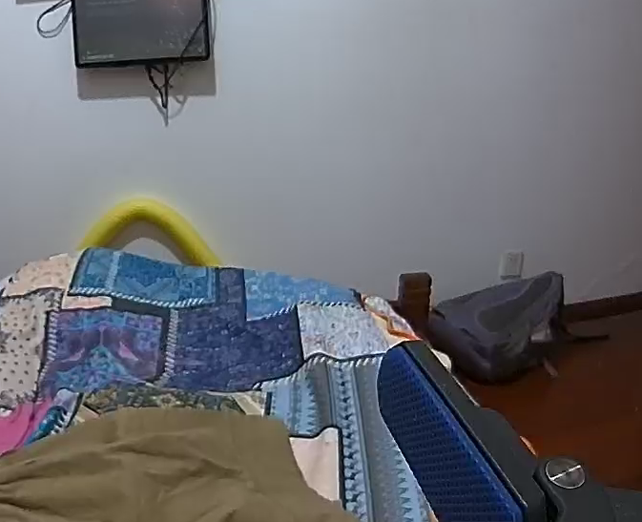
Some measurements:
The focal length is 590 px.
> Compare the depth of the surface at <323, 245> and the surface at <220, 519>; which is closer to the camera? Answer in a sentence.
In the depth comparison of the surface at <323, 245> and the surface at <220, 519>, the closer one is the surface at <220, 519>.
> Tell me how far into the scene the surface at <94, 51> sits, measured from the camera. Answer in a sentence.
The camera's distance to the surface at <94, 51> comes out to 1.50 m.
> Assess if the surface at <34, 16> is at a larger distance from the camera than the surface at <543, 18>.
No.
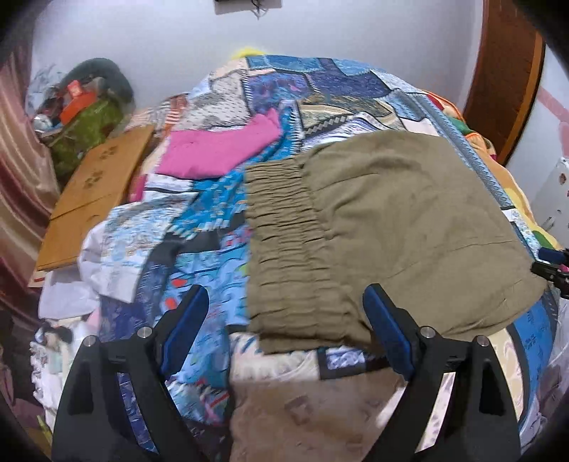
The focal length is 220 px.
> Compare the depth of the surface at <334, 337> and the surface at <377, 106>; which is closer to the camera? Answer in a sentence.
In the depth comparison of the surface at <334, 337> and the surface at <377, 106>, the closer one is the surface at <334, 337>.
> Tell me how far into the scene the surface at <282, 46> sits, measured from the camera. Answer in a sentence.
The camera's distance to the surface at <282, 46> comes out to 1.07 m.
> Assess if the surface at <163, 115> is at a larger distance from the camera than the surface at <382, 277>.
Yes.
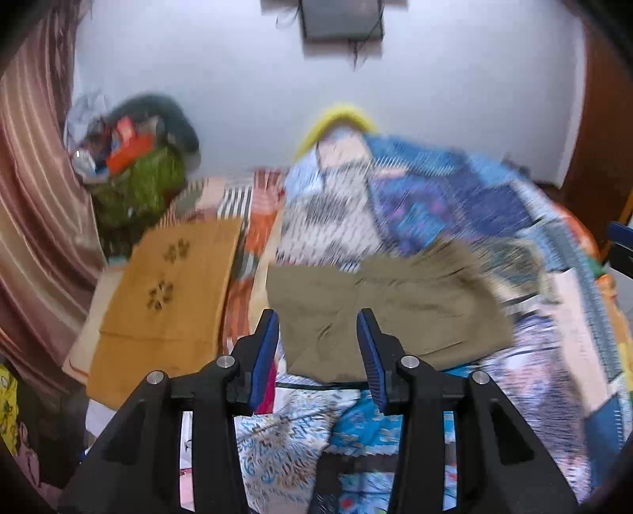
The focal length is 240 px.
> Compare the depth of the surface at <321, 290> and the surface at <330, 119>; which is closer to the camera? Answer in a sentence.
In the depth comparison of the surface at <321, 290> and the surface at <330, 119>, the closer one is the surface at <321, 290>.
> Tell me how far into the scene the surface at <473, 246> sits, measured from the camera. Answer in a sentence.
The camera's distance to the surface at <473, 246> comes out to 0.35 m.
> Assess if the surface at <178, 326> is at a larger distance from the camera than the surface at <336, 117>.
No.
